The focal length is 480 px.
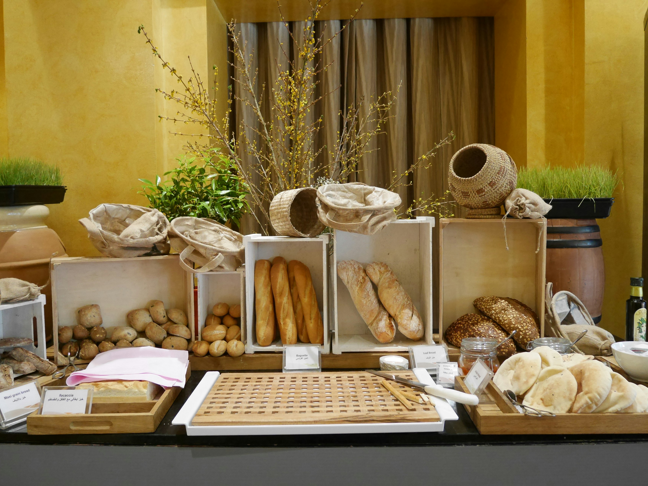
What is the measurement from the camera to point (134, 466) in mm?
1177

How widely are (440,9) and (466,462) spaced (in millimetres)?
2658

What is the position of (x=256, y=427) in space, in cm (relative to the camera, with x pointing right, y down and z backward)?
(-16, 45, -116)

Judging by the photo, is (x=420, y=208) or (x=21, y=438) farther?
(x=420, y=208)

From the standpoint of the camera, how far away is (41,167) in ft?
6.96

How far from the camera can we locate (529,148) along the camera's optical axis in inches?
103

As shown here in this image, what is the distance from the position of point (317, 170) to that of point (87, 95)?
1.32 metres

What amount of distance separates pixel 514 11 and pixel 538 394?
7.70 ft

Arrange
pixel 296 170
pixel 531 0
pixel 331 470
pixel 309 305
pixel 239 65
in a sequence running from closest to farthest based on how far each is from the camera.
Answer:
pixel 331 470 < pixel 309 305 < pixel 296 170 < pixel 531 0 < pixel 239 65

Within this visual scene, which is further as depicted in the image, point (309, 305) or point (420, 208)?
point (420, 208)

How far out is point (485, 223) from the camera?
1.85 meters

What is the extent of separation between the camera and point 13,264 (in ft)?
6.31

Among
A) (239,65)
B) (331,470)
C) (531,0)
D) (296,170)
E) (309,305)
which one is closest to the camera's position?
(331,470)

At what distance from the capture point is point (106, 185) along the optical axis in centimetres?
259

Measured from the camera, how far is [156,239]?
1.68 m

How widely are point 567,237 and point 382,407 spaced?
117 cm

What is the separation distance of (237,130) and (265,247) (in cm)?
145

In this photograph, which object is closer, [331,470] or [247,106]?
[331,470]

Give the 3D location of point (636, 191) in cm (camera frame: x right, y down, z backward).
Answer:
(160, -26, -245)

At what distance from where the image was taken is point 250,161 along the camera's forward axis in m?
3.08

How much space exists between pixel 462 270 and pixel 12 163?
193 centimetres

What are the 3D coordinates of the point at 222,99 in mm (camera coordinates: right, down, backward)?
(-614, -866, -2877)

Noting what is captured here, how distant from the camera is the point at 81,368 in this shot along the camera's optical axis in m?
1.58
